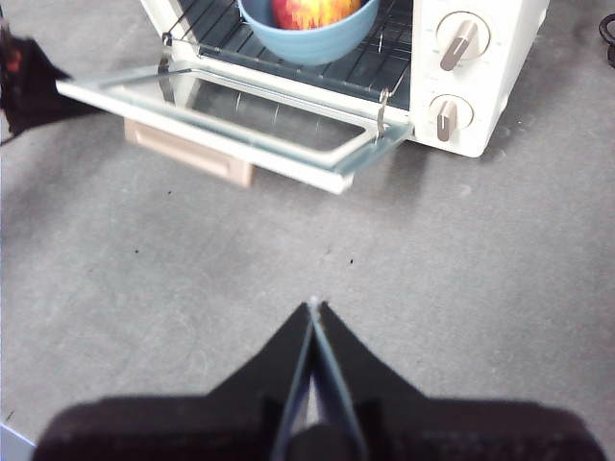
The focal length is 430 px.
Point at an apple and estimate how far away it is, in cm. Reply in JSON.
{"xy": [298, 14], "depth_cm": 35.2}
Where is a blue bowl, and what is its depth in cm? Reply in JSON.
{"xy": [312, 47], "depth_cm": 34.5}
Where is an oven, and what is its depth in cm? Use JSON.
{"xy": [223, 106], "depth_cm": 52.3}
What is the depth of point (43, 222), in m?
0.480
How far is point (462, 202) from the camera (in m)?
0.413
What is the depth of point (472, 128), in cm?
37.1
